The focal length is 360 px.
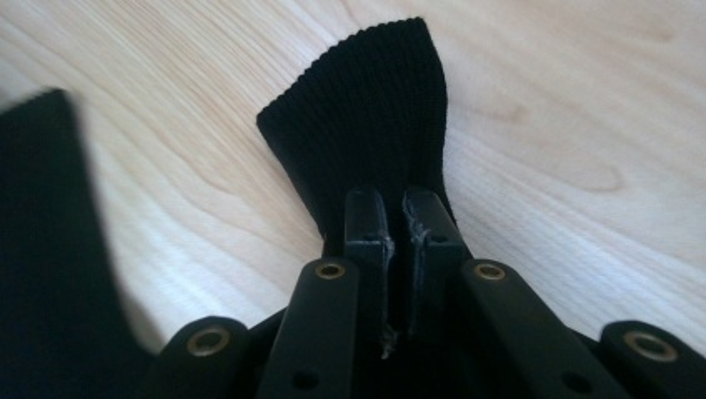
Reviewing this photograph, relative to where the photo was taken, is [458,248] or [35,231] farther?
[35,231]

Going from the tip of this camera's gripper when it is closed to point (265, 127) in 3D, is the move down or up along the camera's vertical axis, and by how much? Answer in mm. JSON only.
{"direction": "up", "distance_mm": 33}

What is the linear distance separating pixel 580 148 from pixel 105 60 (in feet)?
0.660

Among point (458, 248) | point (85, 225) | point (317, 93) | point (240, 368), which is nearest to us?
point (240, 368)

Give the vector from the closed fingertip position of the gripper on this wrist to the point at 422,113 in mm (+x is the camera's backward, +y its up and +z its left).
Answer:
(-2, 36, -13)

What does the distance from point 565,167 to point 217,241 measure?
13.1 centimetres

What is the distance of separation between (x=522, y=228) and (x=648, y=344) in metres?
0.072

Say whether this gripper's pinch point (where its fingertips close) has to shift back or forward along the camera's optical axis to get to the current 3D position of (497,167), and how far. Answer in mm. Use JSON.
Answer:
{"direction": "forward", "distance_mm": 21}

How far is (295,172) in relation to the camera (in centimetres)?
11.4

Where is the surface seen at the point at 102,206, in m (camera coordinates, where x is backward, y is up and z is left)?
(-0.143, -0.003, 0.099)

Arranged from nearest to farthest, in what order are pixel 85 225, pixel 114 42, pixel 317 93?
pixel 317 93
pixel 85 225
pixel 114 42

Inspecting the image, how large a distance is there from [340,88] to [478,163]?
0.058 metres

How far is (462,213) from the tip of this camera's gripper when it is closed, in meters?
0.036

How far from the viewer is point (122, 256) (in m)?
0.137

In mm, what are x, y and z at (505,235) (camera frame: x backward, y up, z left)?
(-127, -12, -54)

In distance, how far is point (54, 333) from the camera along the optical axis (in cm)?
12.7

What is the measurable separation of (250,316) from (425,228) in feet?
0.255

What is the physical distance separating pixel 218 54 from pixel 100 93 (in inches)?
2.15

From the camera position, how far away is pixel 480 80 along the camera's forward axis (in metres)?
0.143

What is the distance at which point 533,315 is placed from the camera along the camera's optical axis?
0.060 metres

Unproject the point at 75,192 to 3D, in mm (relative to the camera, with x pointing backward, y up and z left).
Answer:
(-143, 3, 110)

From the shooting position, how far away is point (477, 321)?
63mm

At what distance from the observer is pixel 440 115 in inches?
4.58

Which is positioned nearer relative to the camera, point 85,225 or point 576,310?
point 576,310

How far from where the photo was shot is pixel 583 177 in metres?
0.130

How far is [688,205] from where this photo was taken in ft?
0.408

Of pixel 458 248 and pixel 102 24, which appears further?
pixel 102 24
